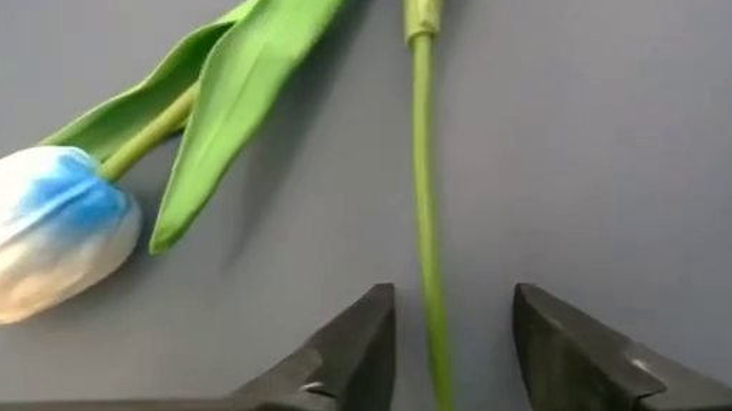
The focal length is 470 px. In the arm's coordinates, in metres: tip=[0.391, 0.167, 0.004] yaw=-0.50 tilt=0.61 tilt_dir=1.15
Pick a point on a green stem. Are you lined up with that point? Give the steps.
Green stem: at (426, 237)
Going straight down, the gripper lands at: (453, 309)
Offset right in the image ≈ -0.006 m
Offset up in the image ≈ 0.017 m
Image right, in the arm's axes = (cos(yaw), sin(yaw)) = (cos(-0.50), sin(-0.50)) = (0.878, -0.479)
Image up, in the arm's axes = (-sin(yaw), cos(yaw)) = (0.479, 0.878)
Move = offset right · image right + offset up · image up = -0.006 · (0.878, -0.479) + 0.017 · (0.479, 0.878) = (0.003, 0.018) m
New position = tip + move = (0.391, 0.167) + (0.003, 0.018) = (0.394, 0.185) m
Distance to move = √(0.003² + 0.018²) = 0.018 m
Lined up (within 0.02 m)? 0.018 < 0.02, so yes
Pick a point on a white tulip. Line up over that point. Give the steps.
White tulip: at (35, 237)
Going straight down, the gripper lands at: (453, 309)
Offset right in the image ≈ -0.086 m
Offset up in the image ≈ 0.011 m
Image right, in the arm's axes = (cos(yaw), sin(yaw)) = (cos(-0.50), sin(-0.50)) = (0.878, -0.479)
Image up, in the arm's axes = (-sin(yaw), cos(yaw)) = (0.479, 0.878)
Move = offset right · image right + offset up · image up = -0.086 · (0.878, -0.479) + 0.011 · (0.479, 0.878) = (-0.070, 0.051) m
New position = tip + move = (0.391, 0.167) + (-0.070, 0.051) = (0.321, 0.218) m
Distance to move = √((-0.070)² + 0.051²) = 0.087 m
Lined up before moving (within 0.02 m)? 0.087 ≥ 0.02, so no
